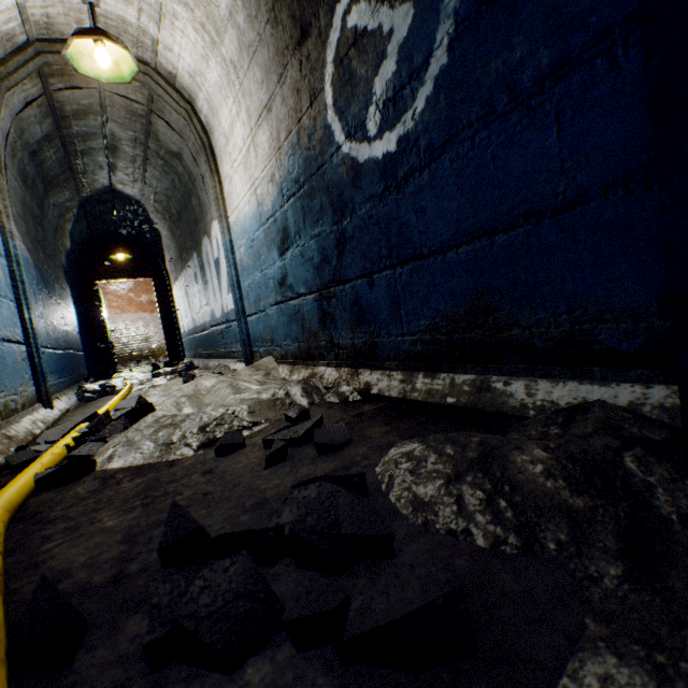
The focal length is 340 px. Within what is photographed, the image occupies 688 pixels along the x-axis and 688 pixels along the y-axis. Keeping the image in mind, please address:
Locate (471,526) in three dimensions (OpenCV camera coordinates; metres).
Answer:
(0.23, 0.32, 0.61)

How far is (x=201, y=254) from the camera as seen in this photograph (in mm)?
4715

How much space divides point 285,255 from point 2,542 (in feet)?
6.71

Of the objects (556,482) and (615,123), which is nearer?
(556,482)

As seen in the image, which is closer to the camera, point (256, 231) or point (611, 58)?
point (611, 58)

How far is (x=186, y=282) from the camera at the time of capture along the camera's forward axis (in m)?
6.07

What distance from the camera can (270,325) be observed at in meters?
2.98

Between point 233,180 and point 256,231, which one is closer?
point 256,231

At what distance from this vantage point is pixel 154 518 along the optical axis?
0.86 m

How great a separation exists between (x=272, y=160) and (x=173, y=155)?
2586mm

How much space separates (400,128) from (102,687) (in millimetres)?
1691

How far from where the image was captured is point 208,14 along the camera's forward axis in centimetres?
245

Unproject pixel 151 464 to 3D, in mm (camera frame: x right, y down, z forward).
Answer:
(-714, 448, 1273)

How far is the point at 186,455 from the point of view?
131 cm

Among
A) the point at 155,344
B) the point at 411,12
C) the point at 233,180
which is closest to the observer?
the point at 411,12

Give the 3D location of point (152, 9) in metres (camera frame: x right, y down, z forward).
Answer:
(-1.46, -2.55, 2.62)

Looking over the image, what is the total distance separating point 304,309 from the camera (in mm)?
2371

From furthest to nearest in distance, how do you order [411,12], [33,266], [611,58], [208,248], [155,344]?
[155,344] → [208,248] → [33,266] → [411,12] → [611,58]

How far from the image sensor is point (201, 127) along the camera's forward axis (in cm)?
332

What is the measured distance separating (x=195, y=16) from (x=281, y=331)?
239 centimetres

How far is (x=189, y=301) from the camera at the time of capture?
614 centimetres

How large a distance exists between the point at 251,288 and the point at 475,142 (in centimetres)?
249

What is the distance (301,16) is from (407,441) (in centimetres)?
220
